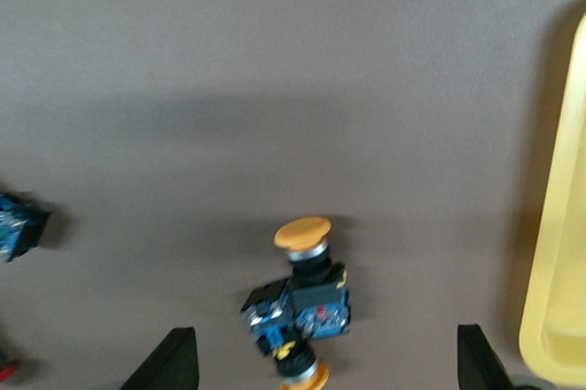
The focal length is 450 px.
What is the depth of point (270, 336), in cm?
30.3
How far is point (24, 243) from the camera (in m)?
0.315
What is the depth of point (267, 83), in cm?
30.1
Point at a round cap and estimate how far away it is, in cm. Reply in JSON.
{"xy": [302, 234], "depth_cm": 29.0}
